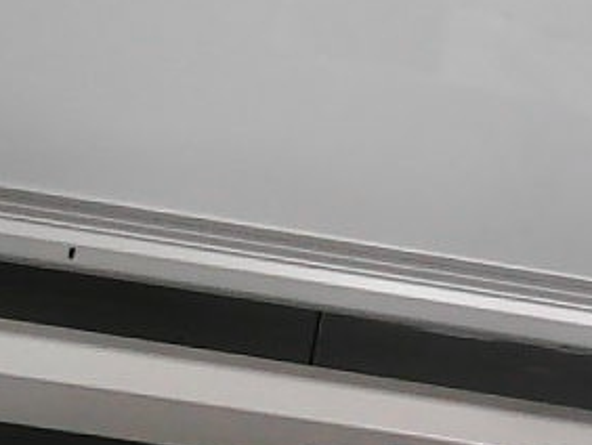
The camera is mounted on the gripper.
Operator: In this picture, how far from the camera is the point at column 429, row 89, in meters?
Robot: Estimated at 0.222 m.
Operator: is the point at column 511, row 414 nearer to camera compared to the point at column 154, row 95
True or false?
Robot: False
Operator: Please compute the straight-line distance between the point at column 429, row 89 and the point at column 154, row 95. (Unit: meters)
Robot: Looks like 0.061 m.
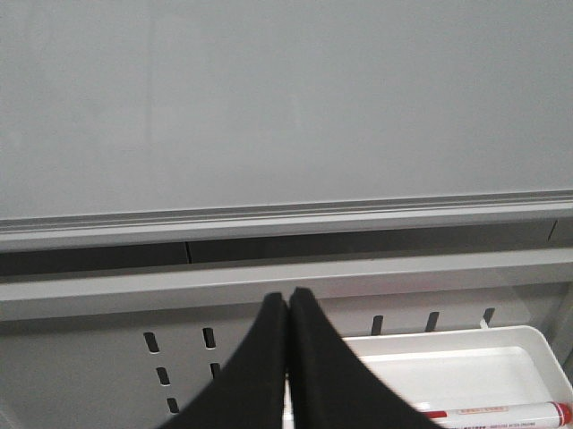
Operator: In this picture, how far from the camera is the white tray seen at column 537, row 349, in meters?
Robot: Estimated at 0.333 m.
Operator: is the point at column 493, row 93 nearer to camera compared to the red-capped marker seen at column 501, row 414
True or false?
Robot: True
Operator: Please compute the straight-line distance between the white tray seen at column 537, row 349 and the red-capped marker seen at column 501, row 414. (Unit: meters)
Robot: Looks like 0.064 m.
